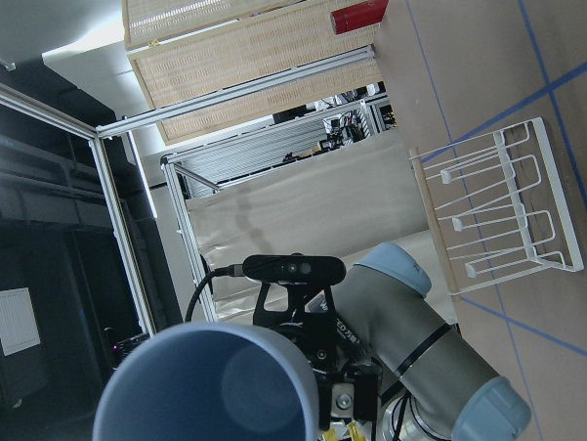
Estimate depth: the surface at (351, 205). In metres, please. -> Approximately 1.907 m.
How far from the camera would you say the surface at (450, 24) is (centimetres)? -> Somewhere near 82.7 cm.
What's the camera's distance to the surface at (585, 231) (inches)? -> About 24.1 in.
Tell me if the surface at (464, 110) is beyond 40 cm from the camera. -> Yes.
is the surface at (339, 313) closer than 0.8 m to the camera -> Yes.
